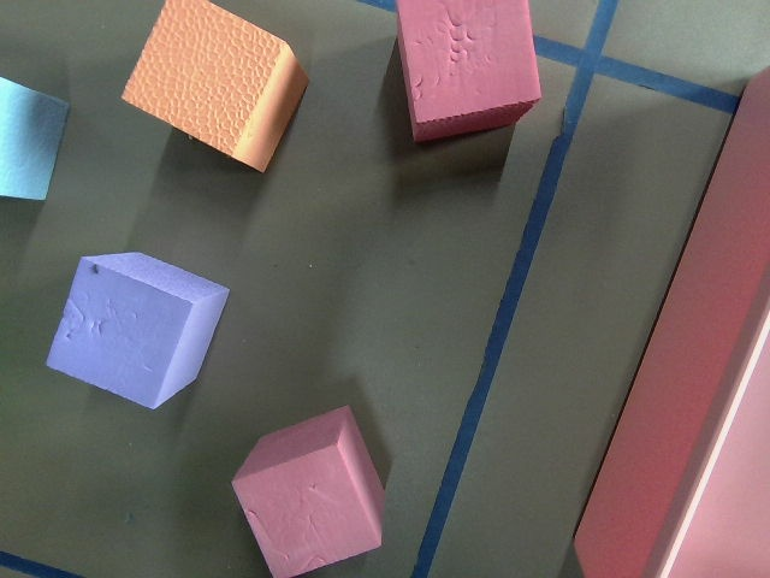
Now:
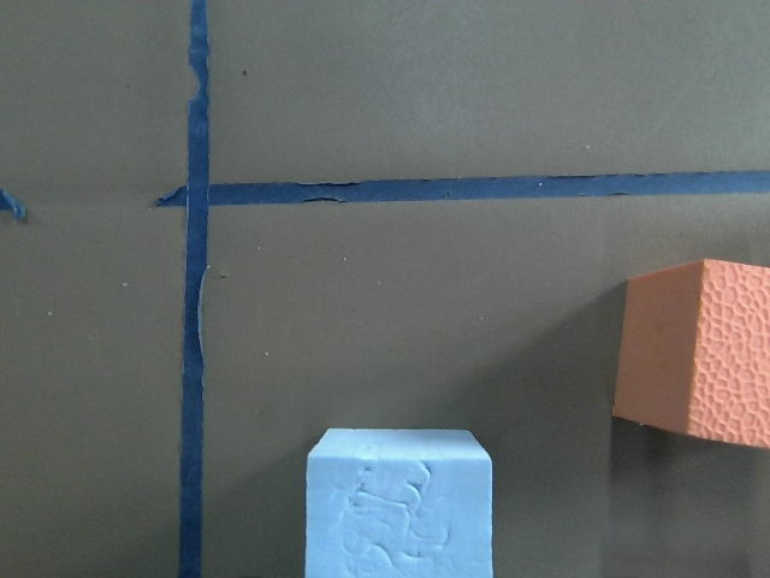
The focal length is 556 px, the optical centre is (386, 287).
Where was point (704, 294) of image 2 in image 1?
[164, 8]
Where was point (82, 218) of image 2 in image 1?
out of view
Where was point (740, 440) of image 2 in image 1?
[153, 112]
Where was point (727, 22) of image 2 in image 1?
out of view
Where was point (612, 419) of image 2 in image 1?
[172, 128]
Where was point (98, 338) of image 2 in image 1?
out of view
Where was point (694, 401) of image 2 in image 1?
[132, 78]
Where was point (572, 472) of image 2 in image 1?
[132, 156]
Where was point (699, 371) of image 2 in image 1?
[142, 59]
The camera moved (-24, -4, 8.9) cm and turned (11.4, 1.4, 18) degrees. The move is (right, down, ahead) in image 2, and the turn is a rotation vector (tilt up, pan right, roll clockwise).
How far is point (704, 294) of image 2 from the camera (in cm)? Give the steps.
Same point in image 1: (164, 8)
Lens distortion: small
Without the rotation = (164, 8) rotated by (-11.4, -1.4, -18) degrees = (108, 209)
Shift in x = 108 - 704 = -596 px
Pixels from centre = 108 - 386 = -278 px
Depth = (focal length * move right - pixels from centre * move ahead) / shift = (556 * (-24) - (-278) * 8.9) / (-596) = (-13344 - (-2474.2)) / (-596) = -10869.8 / (-596) = 18.2 cm
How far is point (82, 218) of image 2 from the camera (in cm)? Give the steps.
Same point in image 1: out of view, so can't triangulate
Depth: about 24.9 cm
